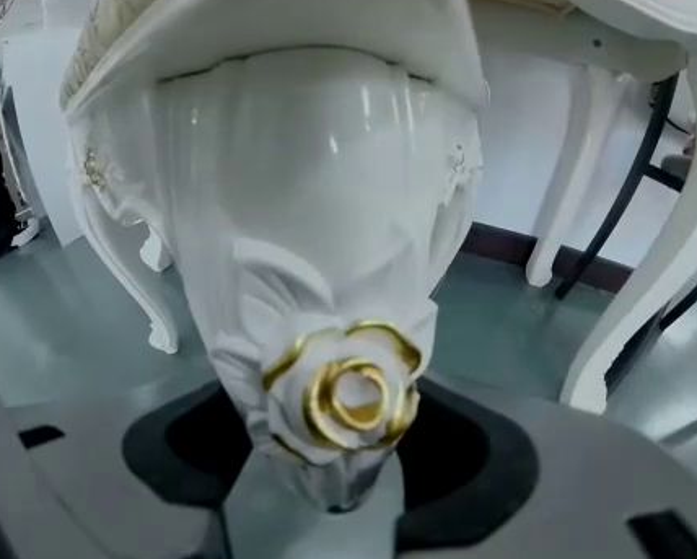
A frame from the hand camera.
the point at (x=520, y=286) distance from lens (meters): 0.608
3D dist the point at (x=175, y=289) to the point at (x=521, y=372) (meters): 0.796
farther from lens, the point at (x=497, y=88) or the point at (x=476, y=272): point at (x=476, y=272)
